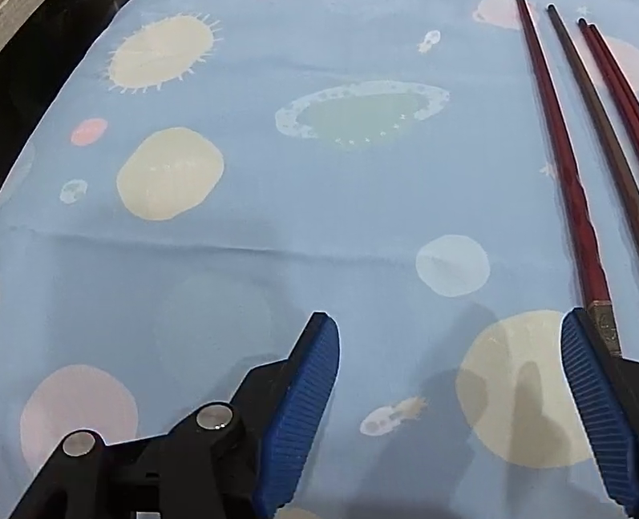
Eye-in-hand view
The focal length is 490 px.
### Tell me how much more distant the spot at (430, 183) is than the spot at (285, 488).
9.7 centimeters

### distance camera the spot at (77, 407)
15.0 centimeters

### what's the real distance the spot at (430, 183) to the spot at (410, 468)
10.3 centimeters

### Is the spot at (216, 287) or the spot at (410, 468) the nearer one?
the spot at (410, 468)

### Depth check: is the spot at (216, 254) in front of the spot at (111, 73) from the camera's point of view?
yep

### If you stretched a string from the spot at (77, 407) straight to the spot at (216, 254), how long would it be?
7.6 centimeters

